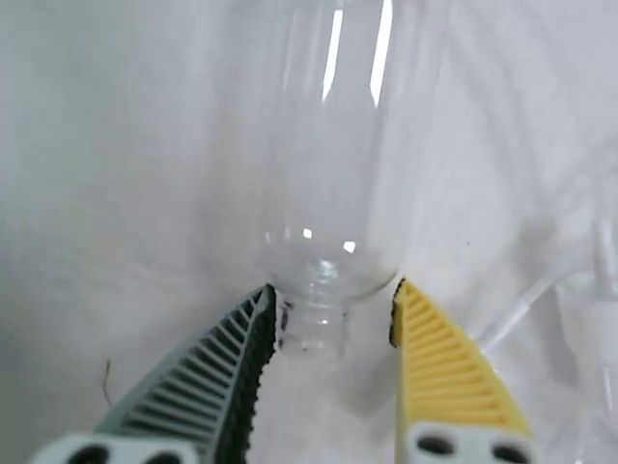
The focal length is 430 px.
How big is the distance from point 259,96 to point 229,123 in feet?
0.040

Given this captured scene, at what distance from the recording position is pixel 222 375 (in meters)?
0.093

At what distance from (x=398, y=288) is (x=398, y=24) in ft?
0.251

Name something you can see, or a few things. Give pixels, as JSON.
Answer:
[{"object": "clear bottle", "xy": [333, 164]}]

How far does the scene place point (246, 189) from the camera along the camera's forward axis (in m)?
0.133

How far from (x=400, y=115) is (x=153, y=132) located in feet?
0.248

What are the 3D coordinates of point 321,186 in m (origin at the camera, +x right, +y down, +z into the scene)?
(0.004, -0.014, 0.131)

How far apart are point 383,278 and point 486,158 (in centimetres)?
4.6

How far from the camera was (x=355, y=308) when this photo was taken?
0.431ft

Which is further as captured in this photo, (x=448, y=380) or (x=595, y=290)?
(x=595, y=290)

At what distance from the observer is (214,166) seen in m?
0.134

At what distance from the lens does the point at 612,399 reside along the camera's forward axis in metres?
0.125

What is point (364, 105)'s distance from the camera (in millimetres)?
129

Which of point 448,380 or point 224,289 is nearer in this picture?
point 448,380

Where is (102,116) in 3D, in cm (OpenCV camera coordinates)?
(-6.5, -3.6, 13.7)

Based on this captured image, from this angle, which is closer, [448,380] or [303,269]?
[448,380]

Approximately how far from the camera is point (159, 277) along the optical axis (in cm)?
13.7

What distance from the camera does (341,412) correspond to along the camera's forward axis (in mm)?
133
